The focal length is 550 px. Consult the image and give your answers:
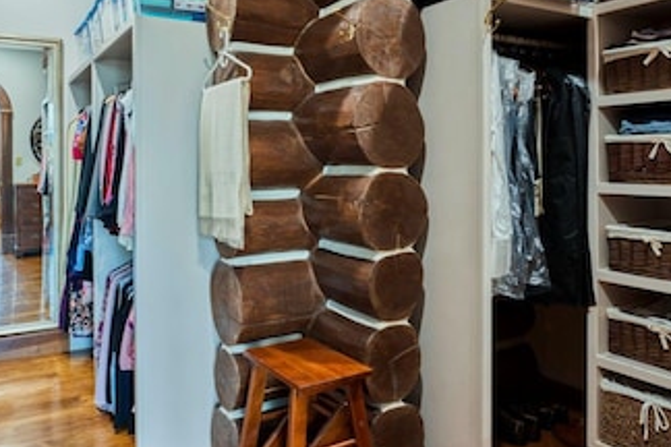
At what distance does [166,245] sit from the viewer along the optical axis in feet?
7.16

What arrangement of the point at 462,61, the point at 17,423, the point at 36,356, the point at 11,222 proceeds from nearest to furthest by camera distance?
the point at 462,61
the point at 17,423
the point at 36,356
the point at 11,222

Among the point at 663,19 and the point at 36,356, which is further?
the point at 36,356

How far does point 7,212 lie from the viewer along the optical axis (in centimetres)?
424

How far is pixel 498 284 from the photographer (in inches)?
83.6

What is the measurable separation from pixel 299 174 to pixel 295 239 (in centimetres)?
24

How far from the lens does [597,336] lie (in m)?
2.18

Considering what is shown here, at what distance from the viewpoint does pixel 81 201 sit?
296 cm

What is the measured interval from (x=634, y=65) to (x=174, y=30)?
174 centimetres

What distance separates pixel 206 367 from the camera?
7.54ft

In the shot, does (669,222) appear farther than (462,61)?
Yes

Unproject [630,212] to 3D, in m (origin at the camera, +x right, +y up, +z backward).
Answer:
(1.17, 0.06, -2.24)

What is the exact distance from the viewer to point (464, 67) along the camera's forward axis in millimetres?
1803

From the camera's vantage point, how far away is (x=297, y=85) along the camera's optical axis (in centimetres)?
203

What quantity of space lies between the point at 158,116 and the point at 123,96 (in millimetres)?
451

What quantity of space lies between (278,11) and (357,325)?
1158 mm

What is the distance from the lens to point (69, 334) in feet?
12.0

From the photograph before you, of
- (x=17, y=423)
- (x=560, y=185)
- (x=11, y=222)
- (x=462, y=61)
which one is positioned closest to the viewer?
(x=462, y=61)

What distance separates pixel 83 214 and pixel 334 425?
1846mm

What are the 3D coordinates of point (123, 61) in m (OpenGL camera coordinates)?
(-1.15, 0.89, -2.87)

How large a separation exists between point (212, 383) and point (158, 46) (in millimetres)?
1368

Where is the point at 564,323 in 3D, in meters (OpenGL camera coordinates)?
(1.12, -0.48, -2.83)

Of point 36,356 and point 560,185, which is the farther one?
point 36,356
